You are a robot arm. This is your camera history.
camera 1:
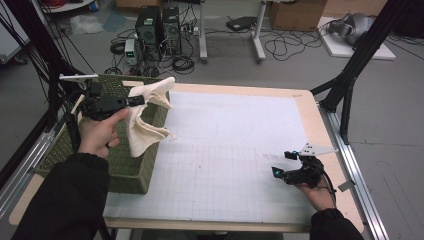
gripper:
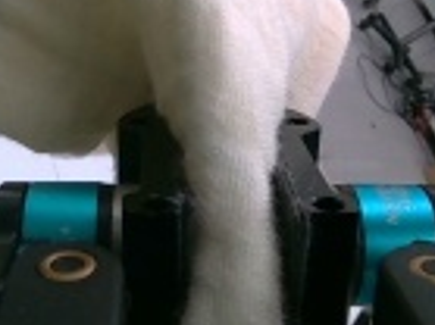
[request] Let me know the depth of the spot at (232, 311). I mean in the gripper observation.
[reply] 84 millimeters.
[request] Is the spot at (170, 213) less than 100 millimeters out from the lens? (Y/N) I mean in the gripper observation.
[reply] Y.
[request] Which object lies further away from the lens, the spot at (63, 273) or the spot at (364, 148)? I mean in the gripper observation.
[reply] The spot at (364, 148).
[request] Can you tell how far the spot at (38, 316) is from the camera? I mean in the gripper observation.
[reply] 64 millimeters.
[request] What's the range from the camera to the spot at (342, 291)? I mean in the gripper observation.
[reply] 83 millimeters.
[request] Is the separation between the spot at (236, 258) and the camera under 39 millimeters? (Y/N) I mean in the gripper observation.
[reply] N.
